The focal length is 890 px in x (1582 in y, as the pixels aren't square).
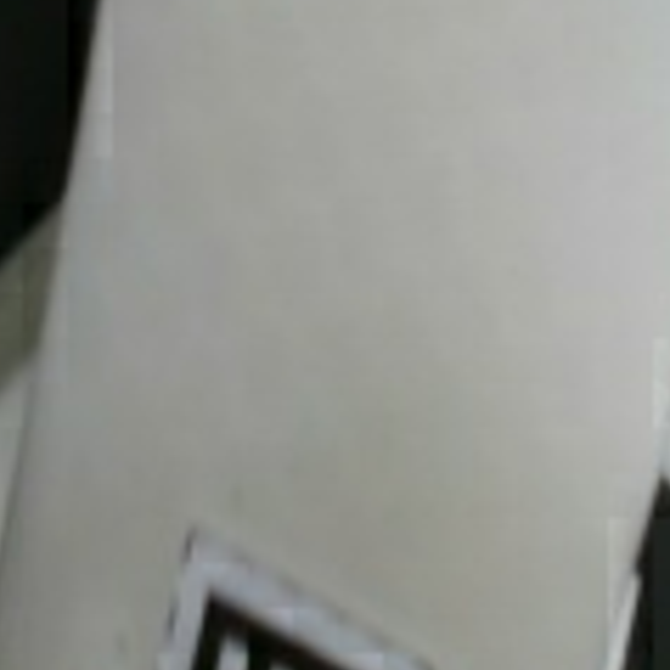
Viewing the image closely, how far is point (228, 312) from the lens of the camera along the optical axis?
0.300 ft

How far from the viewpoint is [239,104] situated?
9.0 cm

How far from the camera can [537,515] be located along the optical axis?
96 mm

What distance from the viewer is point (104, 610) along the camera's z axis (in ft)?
0.28

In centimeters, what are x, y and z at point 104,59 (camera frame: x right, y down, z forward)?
(-2.3, -1.6, 8.9)

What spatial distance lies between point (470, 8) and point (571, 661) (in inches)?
1.61

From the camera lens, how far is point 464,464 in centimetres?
9.4

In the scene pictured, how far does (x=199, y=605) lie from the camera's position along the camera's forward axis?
8.9cm

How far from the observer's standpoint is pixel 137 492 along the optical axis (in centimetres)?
9.1

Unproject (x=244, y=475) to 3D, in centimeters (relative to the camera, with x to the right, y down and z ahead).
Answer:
(-0.9, 0.8, 9.2)

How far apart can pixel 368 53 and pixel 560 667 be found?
0.140 ft

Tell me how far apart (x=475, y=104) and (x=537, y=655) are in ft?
0.11

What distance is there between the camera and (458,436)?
9.4cm

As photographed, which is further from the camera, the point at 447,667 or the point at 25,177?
the point at 25,177

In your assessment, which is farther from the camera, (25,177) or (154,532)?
(25,177)

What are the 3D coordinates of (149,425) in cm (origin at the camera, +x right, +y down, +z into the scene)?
(-1.9, 0.5, 9.1)

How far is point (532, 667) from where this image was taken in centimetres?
9.7

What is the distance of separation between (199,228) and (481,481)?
3.3 cm

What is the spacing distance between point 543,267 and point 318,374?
0.079 ft

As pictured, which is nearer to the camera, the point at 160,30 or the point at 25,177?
the point at 160,30
